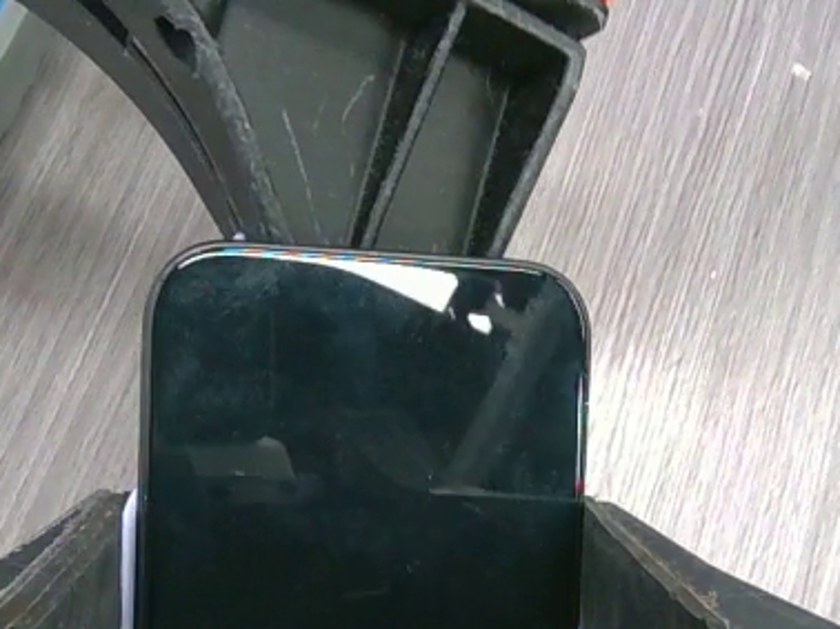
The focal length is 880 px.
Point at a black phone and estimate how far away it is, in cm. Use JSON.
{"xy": [356, 625], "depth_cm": 13.2}
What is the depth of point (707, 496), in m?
0.339
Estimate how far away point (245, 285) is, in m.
0.130
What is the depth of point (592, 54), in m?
0.382
